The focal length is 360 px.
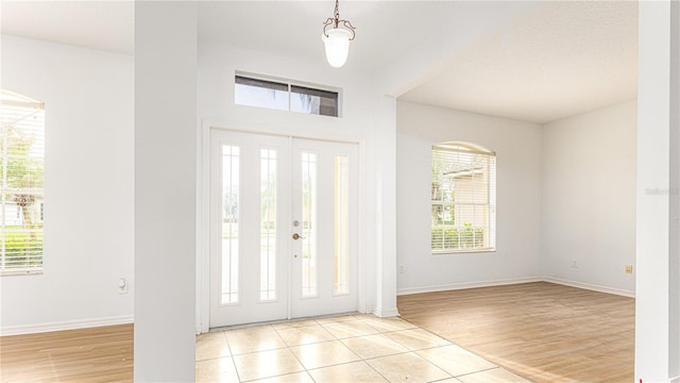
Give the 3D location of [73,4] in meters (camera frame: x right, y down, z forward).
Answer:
(-2.25, -1.57, 3.04)

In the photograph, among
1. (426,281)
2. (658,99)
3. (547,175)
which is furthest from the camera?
(547,175)

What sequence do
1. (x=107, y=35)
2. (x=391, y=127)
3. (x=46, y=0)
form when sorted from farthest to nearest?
(x=391, y=127)
(x=107, y=35)
(x=46, y=0)

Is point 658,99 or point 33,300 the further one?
point 33,300

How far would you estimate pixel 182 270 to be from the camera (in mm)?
1513

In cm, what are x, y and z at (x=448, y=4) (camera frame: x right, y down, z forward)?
(93, -160, 309)

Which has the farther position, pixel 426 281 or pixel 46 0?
pixel 426 281

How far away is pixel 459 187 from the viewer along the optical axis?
20.0ft

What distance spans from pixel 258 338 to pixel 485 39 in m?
3.39

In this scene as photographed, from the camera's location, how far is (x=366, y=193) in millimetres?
4473

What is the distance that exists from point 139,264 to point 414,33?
10.6 ft

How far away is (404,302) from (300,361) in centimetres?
231

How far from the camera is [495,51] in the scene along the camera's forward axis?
384cm

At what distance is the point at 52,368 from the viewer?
9.27 feet

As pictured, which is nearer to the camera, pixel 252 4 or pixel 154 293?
pixel 154 293

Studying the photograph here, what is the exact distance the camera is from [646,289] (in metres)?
1.98

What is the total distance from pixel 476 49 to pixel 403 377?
2779 millimetres

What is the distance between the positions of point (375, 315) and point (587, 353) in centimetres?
209

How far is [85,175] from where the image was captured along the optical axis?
385cm

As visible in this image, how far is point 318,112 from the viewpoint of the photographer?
14.3 ft

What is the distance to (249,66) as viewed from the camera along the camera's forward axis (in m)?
3.98

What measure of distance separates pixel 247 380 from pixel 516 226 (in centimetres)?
550

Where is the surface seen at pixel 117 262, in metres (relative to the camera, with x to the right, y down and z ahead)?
(-2.44, 0.78, 3.95)
